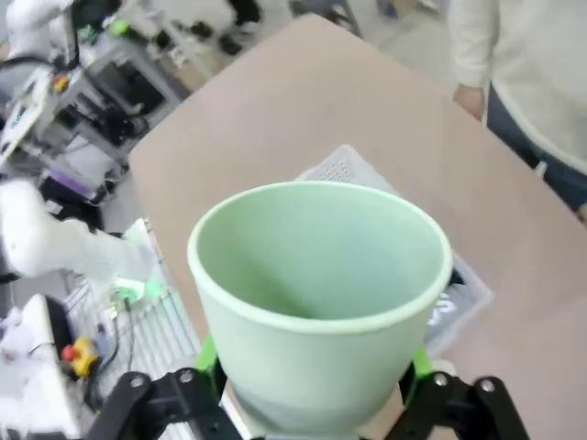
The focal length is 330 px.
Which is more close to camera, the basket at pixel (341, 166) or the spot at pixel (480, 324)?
Pretty sure it's the spot at pixel (480, 324).
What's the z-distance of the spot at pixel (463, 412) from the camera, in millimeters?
Depth: 82 millimeters.
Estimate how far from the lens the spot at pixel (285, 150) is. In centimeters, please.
Roughly 59.0 centimeters.
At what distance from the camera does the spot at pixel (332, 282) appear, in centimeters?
It's about 13.1 centimeters away.
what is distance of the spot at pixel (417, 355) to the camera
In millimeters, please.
The depth is 106 millimeters.
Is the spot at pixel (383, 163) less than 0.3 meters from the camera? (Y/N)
N.
